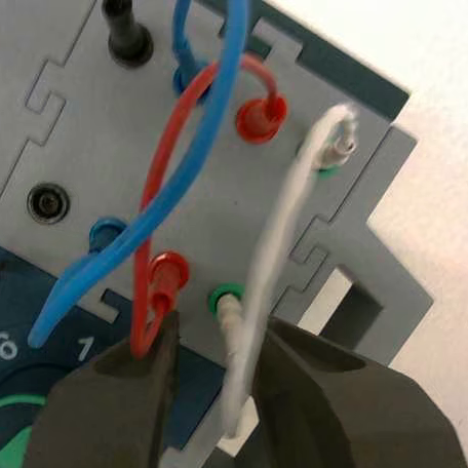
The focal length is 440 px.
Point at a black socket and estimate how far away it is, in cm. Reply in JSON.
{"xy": [47, 197], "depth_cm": 14.3}
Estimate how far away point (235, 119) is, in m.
0.139
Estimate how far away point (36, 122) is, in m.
0.140
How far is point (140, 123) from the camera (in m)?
0.139
